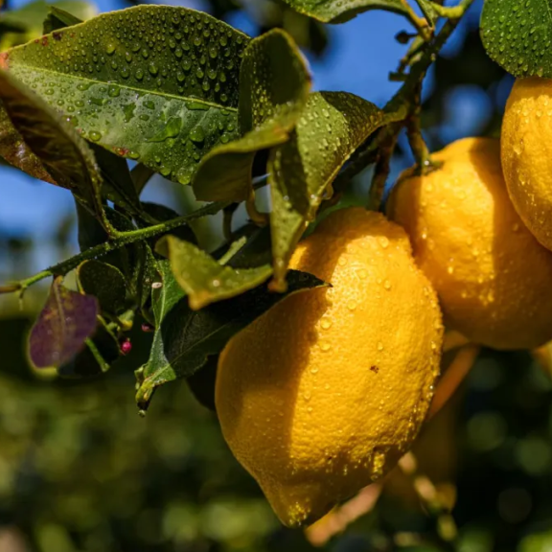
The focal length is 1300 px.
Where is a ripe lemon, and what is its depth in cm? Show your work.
Position in the image: (333, 370)
Endpoints: (277, 512), (392, 223)
Apparent size = √((392 − 277)² + (512 − 223)²) = 311 px
True size ≈ 9.4 cm
Depth = focal length × true size ÷ apparent size = 1300 × 9.4 ÷ 311 = 39.3 cm
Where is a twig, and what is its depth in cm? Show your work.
Position in the image: (120, 242)
Endpoints: (13, 289), (227, 201)
Apparent size = √((227 − 13)² + (289 − 201)²) = 231 px
True size ≈ 7.0 cm
Depth = focal length × true size ÷ apparent size = 1300 × 7.0 ÷ 231 = 39.4 cm
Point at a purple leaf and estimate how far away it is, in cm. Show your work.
Position in the image: (62, 326)
Endpoints: (40, 367), (80, 293)
Apparent size = √((80 − 40)² + (367 − 293)²) = 84 px
True size ≈ 2.3 cm
Depth = focal length × true size ÷ apparent size = 1300 × 2.3 ÷ 84 = 35.6 cm
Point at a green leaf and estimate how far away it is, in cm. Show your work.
Position in the image: (313, 165)
Endpoints: (272, 283), (349, 94)
Apparent size = √((349 − 272)² + (283 − 94)²) = 204 px
True size ≈ 5.6 cm
Depth = focal length × true size ÷ apparent size = 1300 × 5.6 ÷ 204 = 35.7 cm
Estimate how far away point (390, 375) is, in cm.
39.5
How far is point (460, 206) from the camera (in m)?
0.427
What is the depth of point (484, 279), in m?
0.427
